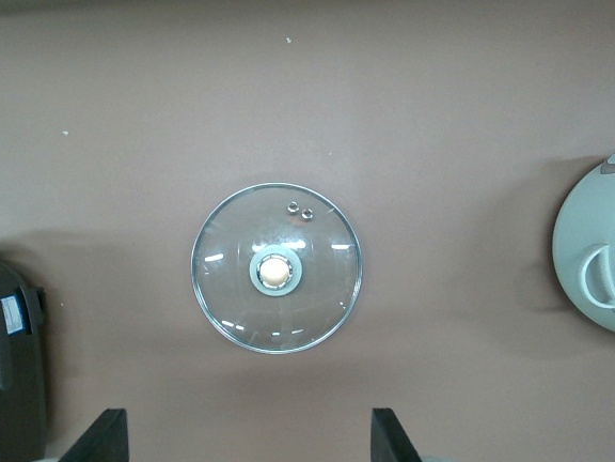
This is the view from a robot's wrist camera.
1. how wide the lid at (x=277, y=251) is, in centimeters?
I'd put it at 23.8 centimeters.
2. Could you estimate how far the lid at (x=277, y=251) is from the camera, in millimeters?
About 559 millimeters.
